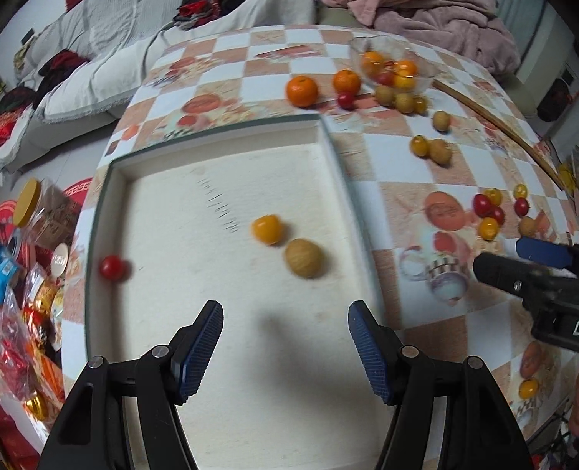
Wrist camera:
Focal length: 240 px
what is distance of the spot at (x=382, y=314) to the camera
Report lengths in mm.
128
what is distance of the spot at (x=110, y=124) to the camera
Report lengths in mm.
1080
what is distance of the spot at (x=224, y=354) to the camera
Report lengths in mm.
145
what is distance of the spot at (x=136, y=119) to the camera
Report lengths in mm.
255
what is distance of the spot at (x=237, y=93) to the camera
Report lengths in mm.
259
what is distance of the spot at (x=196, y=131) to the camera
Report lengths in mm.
235
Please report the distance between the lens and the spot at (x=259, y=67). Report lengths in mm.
284
